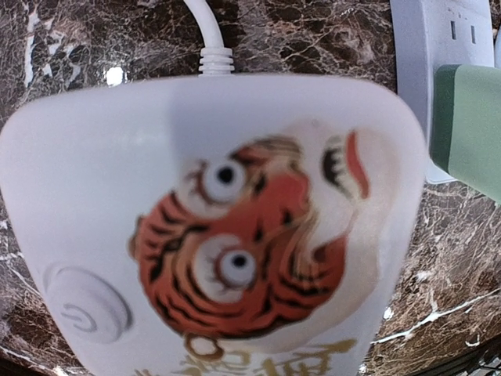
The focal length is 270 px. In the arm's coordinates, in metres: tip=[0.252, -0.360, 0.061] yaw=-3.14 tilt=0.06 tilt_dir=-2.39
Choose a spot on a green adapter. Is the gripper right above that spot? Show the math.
Green adapter: pixel (465, 145)
Spot straight below the gripper: (245, 257)
Offset right in the image ≈ 0.072 m
Offset up in the image ≈ 0.071 m
Image right, in the arm's axes = (cos(yaw), sin(yaw)) = (cos(-3.14), sin(-3.14)) = (-1.000, -0.002)
Image up, in the arm's axes = (-sin(yaw), cos(yaw)) = (0.002, -1.000)
Move = offset right × image right + offset up × image up = 0.072 × (-1.000, -0.002) + 0.071 × (0.002, -1.000) = (-0.072, -0.071) m
Target = tip + move = (0.252, -0.360) + (-0.072, -0.071) = (0.180, -0.431) m
Distance to move = √((-0.072)² + (-0.071)²) = 0.101 m
Lined up (within 0.02 m)? 0.101 ≥ 0.02, so no
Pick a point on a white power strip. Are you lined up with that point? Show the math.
White power strip: pixel (439, 33)
Spot straight below the gripper: (245, 257)
Offset right in the image ≈ 0.074 m
Offset up in the image ≈ 0.111 m
Image right, in the arm's axes = (cos(yaw), sin(yaw)) = (cos(-3.14), sin(-3.14)) = (-1.000, -0.002)
Image up, in the arm's axes = (-sin(yaw), cos(yaw)) = (0.002, -1.000)
Move = offset right × image right + offset up × image up = 0.074 × (-1.000, -0.002) + 0.111 × (0.002, -1.000) = (-0.074, -0.111) m
Target = tip + move = (0.252, -0.360) + (-0.074, -0.111) = (0.178, -0.471) m
Distance to move = √((-0.074)² + (-0.111)²) = 0.133 m
Lined up (within 0.02 m)? 0.133 ≥ 0.02, so no
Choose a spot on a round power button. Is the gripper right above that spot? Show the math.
Round power button: pixel (86, 305)
Spot straight below the gripper: (245, 257)
Offset right in the image ≈ -0.030 m
Offset up in the image ≈ 0.051 m (as if seen from straight overhead; perspective puts the point's pixel below the landing spot)
Image right, in the arm's axes = (cos(yaw), sin(yaw)) = (cos(-3.14), sin(-3.14)) = (-1.000, -0.002)
Image up, in the arm's axes = (-sin(yaw), cos(yaw)) = (0.002, -1.000)
Move = offset right × image right + offset up × image up = -0.030 × (-1.000, -0.002) + 0.051 × (0.002, -1.000) = (0.030, -0.051) m
Target = tip + move = (0.252, -0.360) + (0.030, -0.051) = (0.282, -0.411) m
Distance to move = √(0.030² + (-0.051)²) = 0.059 m
Lined up (within 0.02 m)? 0.059 ≥ 0.02, so no
